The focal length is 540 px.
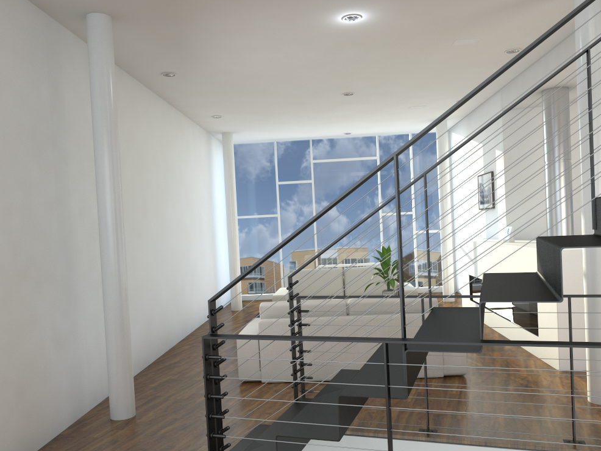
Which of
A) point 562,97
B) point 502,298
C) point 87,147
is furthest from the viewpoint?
point 562,97

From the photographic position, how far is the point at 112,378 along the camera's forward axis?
10.5 ft

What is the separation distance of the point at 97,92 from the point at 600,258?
304 cm

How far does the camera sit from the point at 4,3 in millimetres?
2762

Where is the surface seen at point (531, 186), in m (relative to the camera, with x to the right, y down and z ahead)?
(2.40, -0.41, 5.61)

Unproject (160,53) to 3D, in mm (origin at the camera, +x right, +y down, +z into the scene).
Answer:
(-1022, -1247, 3975)

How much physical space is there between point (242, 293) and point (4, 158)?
5858mm

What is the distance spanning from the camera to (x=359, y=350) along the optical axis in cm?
375

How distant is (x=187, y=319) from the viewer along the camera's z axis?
5742mm

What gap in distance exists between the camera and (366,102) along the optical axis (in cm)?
588

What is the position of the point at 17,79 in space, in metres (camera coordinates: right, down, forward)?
(-1.47, -0.76, 2.84)

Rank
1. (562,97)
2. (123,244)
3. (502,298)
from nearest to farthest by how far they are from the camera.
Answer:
(502,298)
(123,244)
(562,97)

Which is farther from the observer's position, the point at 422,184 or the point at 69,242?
the point at 422,184

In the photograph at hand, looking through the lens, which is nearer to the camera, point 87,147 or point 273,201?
point 87,147

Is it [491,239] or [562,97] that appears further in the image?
[491,239]

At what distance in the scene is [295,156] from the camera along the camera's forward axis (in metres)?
8.29

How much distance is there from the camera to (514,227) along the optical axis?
223 inches

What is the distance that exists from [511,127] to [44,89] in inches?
176

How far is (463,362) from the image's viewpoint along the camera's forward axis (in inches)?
146

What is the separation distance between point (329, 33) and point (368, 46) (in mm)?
433

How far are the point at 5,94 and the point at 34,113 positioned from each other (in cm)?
26

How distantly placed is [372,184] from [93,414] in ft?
18.8

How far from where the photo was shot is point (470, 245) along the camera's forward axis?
5988mm
